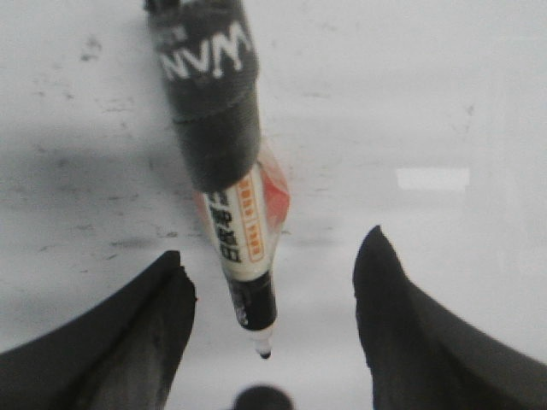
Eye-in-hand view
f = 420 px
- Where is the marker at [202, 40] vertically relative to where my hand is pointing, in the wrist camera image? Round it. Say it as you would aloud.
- up by seven centimetres
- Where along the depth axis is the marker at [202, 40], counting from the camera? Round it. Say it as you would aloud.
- eight centimetres
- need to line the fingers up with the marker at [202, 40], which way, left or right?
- left
